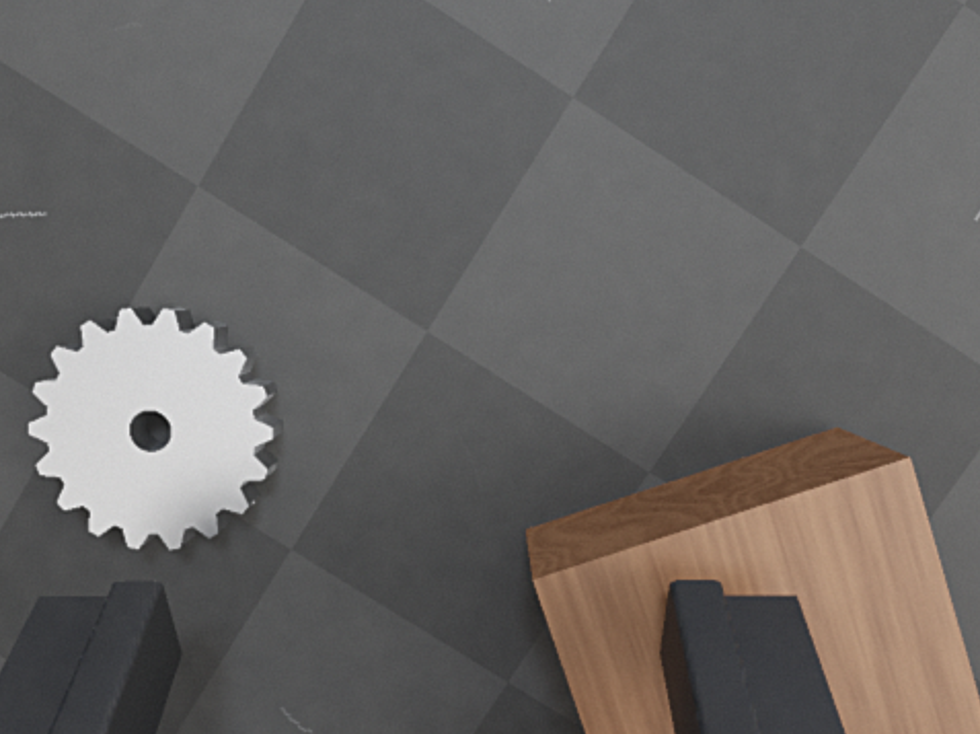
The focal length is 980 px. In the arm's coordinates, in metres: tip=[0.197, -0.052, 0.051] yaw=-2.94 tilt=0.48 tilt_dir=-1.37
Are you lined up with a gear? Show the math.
Gear: at (124, 445)
Going straight down, the gripper lands at: (430, 554)
Gap right in the picture: about -0.046 m
Gap up in the picture: about 0.020 m
Picture right, in the arm's axes = (cos(yaw), sin(yaw)) = (cos(-2.94), sin(-2.94)) = (-0.980, -0.200)
Picture up, in the arm's axes = (-sin(yaw), cos(yaw)) = (0.200, -0.980)
Move = gap right * picture right + gap up * picture up = -0.046 * (-0.980, -0.200) + 0.020 * (0.200, -0.980) = (0.049, -0.010) m
Target = tip + move = (0.197, -0.052) + (0.049, -0.010) = (0.246, -0.062) m
Distance to move = sqrt(0.049^2 + (-0.010)^2) = 0.050 m
Lined up (within 0.02 m)? 0.050 >= 0.02, so no
